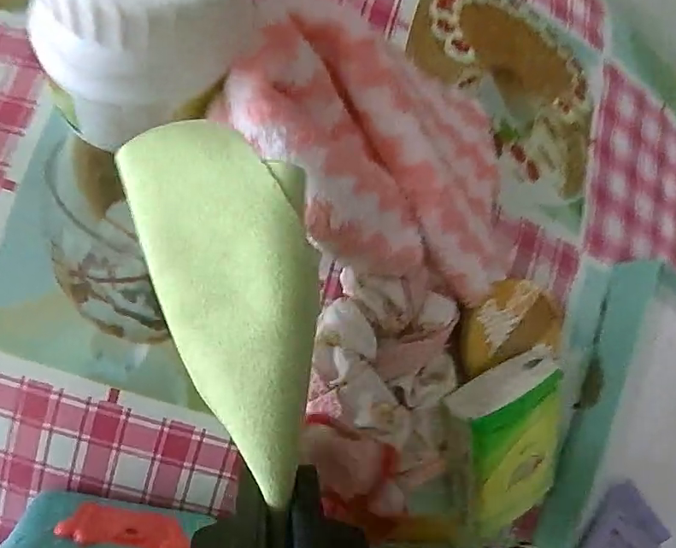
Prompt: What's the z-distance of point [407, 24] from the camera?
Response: By my estimate, point [407, 24] is 21.6 centimeters from the camera.

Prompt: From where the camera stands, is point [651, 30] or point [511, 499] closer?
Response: From the camera's viewpoint, the closer of point [651, 30] and point [511, 499] is point [511, 499].

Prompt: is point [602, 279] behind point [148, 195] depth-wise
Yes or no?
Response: Yes.

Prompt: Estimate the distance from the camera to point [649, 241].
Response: Seen from the camera, point [649, 241] lies at a depth of 26.6 centimeters.

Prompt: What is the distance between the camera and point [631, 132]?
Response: From where the picture was taken, point [631, 132] is about 26.7 centimeters away.

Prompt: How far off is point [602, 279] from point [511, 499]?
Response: Measured point to point, point [511, 499] and point [602, 279] are 12.6 centimeters apart.

